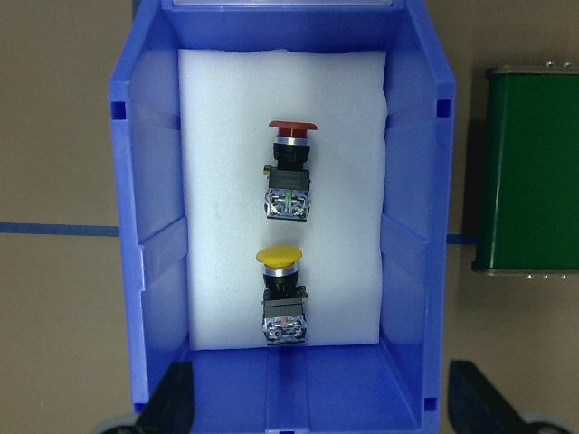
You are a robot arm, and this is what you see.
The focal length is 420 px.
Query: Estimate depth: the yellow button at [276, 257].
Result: About 0.347 m from the camera.
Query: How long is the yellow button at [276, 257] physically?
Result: About 0.037 m, I think.
